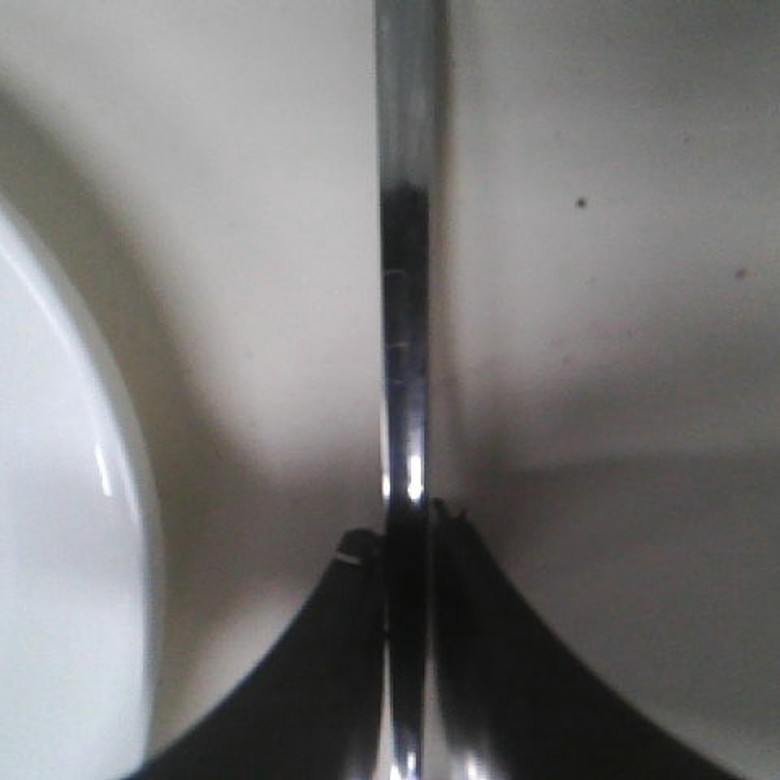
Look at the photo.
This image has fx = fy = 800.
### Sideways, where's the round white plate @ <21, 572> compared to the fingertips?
6.7 cm left.

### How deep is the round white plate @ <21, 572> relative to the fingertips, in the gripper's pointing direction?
Approx. 1.8 cm.

